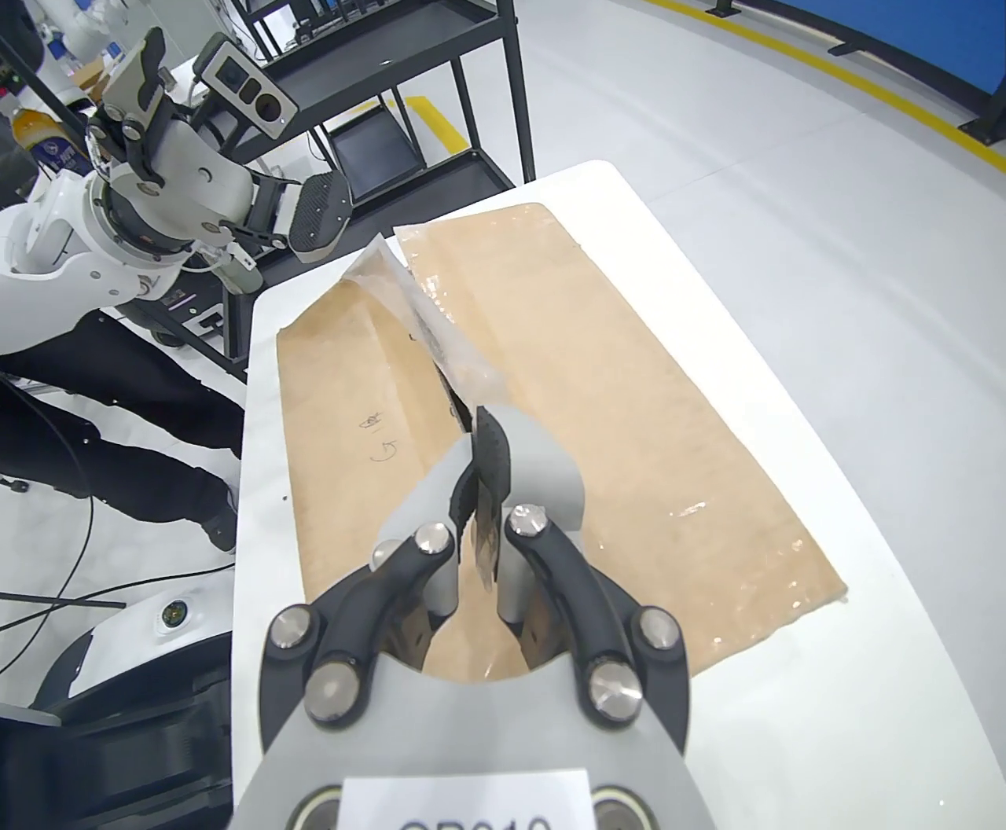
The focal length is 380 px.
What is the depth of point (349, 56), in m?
0.639
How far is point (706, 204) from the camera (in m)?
1.247
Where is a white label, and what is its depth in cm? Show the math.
Position in the image: (515, 799)
Endpoints: (341, 799), (591, 799)
Size in pixels = 591 - 341 = 250 px
Physical size ≈ 3.4 cm
Depth = focal length × physical size / size in pixels = 380 × 3.4 / 250 = 5.2 cm
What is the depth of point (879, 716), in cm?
23.3
